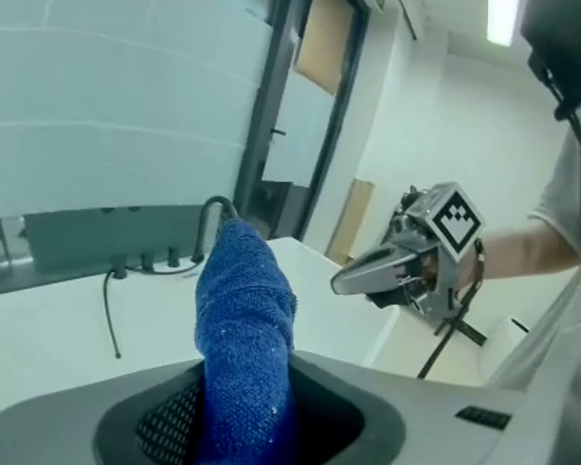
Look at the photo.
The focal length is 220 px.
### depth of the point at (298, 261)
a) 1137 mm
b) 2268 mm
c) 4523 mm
a) 1137 mm

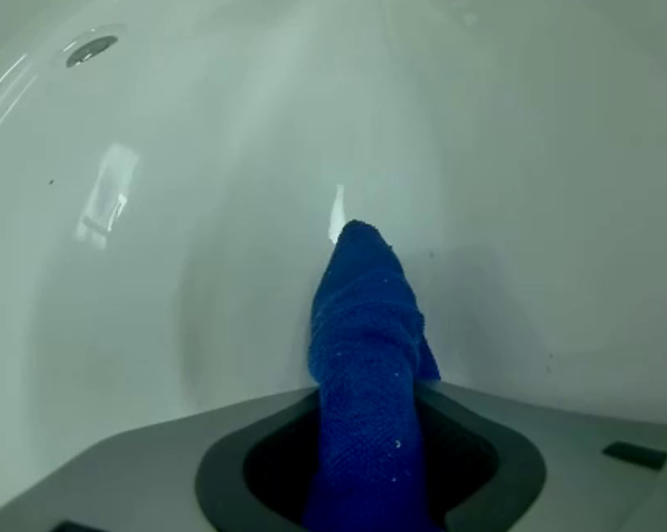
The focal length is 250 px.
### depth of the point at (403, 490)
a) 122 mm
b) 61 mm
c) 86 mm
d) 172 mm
b) 61 mm

